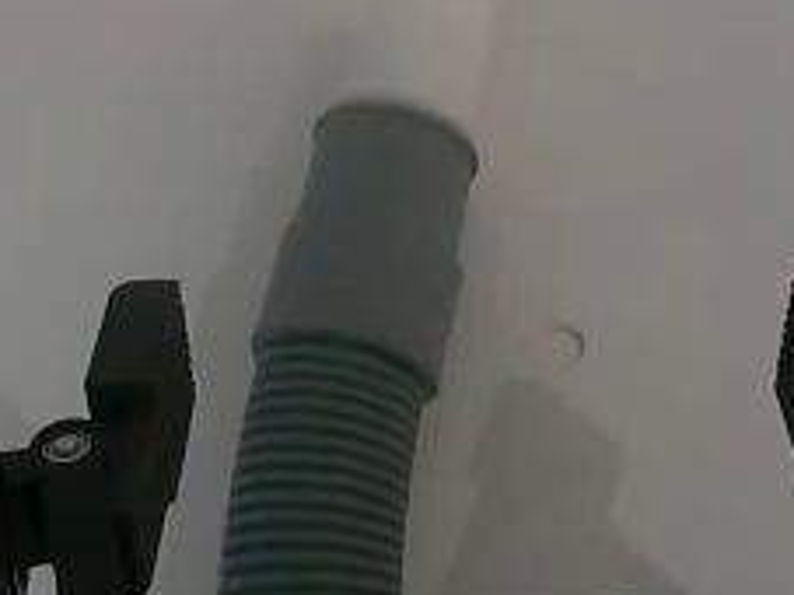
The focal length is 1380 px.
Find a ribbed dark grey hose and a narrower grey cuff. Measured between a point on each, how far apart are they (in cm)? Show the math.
Ribbed dark grey hose: at (316, 495), depth ≈ 16.6 cm
Narrower grey cuff: at (369, 229), depth ≈ 18.4 cm
Gap in the image plane ≈ 3.2 cm
Depth gap = 18.4 − 16.6 = 1.8 cm
Distance = √(gap in the image plane² + depth gap²) = √(3.2² + 1.8²) = 3.7 cm
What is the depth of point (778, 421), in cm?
19.1
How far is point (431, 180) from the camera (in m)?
0.192
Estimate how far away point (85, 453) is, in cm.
14.2
